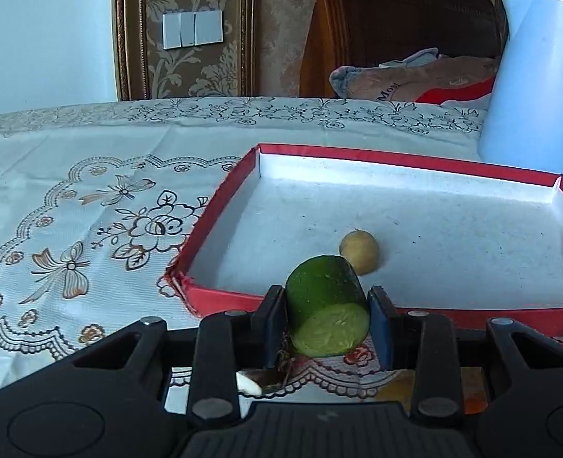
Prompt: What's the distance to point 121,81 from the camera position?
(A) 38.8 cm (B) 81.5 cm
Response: (B)

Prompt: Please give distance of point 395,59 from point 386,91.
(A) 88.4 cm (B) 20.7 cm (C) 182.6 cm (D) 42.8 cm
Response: (D)

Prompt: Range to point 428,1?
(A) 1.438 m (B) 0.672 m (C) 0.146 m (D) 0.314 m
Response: (A)

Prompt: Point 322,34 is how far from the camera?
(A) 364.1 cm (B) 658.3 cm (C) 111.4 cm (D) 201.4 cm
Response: (C)

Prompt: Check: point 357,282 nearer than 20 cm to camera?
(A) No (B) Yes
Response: (B)

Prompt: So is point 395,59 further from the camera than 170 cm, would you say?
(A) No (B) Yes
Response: (A)

